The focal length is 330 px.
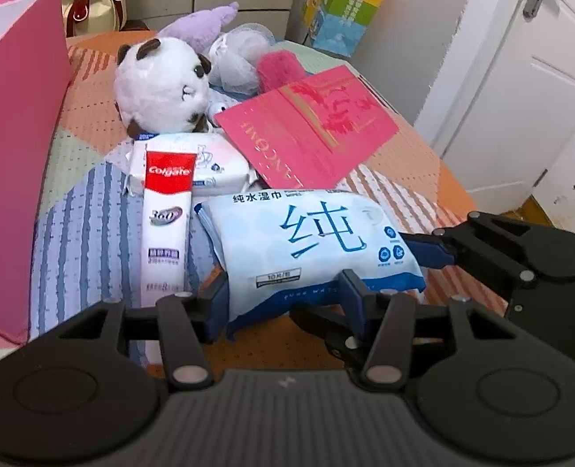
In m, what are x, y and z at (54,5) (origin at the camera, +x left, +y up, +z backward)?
(0.205, 0.191, -0.180)

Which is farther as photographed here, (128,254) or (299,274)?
(128,254)

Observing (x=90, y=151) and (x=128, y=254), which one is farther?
(x=90, y=151)

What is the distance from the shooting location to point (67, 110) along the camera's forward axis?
0.785 feet

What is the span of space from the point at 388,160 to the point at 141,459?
28.3cm

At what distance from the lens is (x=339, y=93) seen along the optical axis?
0.28 meters

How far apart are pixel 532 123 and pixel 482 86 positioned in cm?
36.5

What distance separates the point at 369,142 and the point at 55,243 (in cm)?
26.0

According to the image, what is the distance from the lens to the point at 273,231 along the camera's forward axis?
0.16 m

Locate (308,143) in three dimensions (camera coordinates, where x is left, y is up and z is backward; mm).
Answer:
(-16, 67, -242)

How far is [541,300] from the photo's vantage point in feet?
0.37

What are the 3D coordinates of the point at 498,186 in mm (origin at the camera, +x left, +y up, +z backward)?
(-784, 156, -1042)

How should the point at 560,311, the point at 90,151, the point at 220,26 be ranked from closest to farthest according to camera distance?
the point at 560,311 → the point at 90,151 → the point at 220,26

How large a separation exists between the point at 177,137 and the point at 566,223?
1.63 m

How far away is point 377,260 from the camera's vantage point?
169 millimetres

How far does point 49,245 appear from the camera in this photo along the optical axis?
0.17m

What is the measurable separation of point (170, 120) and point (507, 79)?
78.2 centimetres

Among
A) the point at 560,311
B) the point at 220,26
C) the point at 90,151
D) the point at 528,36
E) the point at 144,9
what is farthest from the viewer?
the point at 144,9

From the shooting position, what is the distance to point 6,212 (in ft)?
0.42

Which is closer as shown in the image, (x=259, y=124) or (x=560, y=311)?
(x=560, y=311)

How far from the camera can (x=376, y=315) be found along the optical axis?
10.4 cm

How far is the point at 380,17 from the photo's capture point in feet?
2.08

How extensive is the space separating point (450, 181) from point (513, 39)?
547 mm
